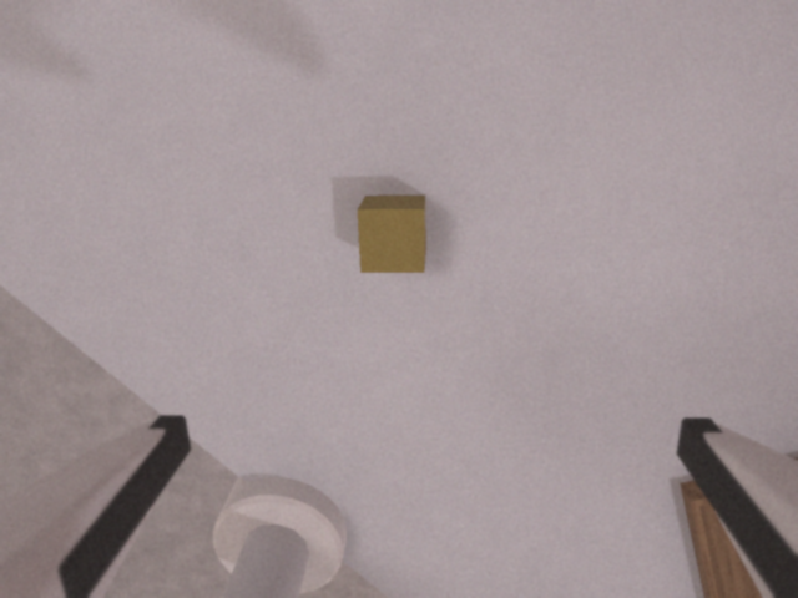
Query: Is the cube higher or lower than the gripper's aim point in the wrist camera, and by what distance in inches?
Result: 0.1 up
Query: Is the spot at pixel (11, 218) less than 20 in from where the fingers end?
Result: Yes
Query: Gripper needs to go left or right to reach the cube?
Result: left
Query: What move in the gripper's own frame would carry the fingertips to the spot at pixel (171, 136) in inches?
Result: 5.5 left, then 1.8 up, then 8.1 forward
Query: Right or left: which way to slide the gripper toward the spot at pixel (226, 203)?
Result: left
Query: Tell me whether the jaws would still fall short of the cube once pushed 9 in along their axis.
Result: No
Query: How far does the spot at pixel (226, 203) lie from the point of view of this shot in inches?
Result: 12.3
